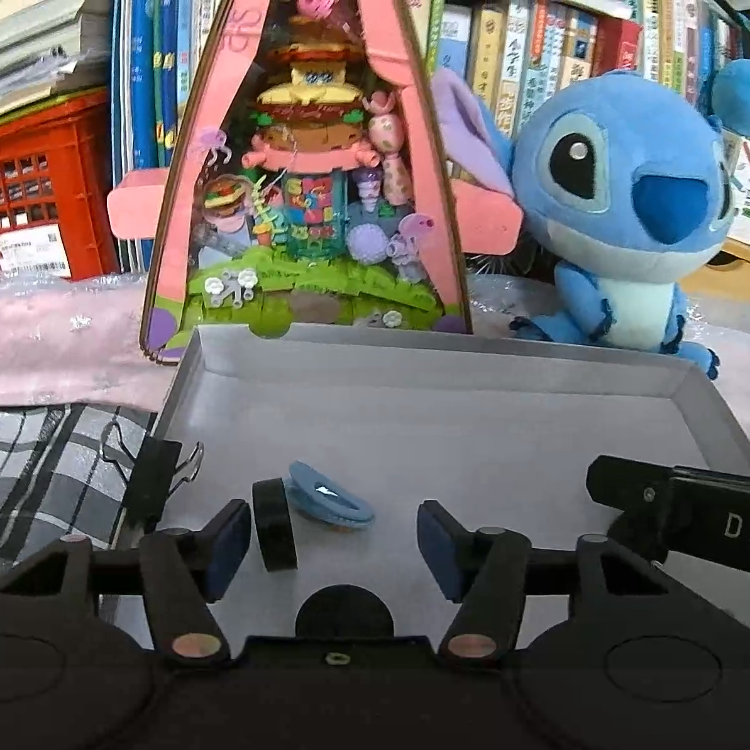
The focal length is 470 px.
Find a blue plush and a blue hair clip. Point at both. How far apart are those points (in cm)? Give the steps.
Blue plush: at (628, 208), depth ≈ 18.5 cm
Blue hair clip: at (331, 500), depth ≈ 17.6 cm
Offset across the image ≈ 19.7 cm
Depth offset = 18.5 - 17.6 = 0.9 cm
Straight-line distance = sqrt(offset across the image^2 + depth offset^2) = sqrt(19.7^2 + 0.9^2) = 19.7 cm
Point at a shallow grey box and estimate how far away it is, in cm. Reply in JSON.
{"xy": [465, 402], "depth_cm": 22.7}
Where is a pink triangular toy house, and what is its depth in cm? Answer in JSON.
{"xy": [308, 189], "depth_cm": 20.6}
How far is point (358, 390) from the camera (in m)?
0.228
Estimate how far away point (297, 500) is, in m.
0.181
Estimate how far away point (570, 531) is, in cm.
17.9
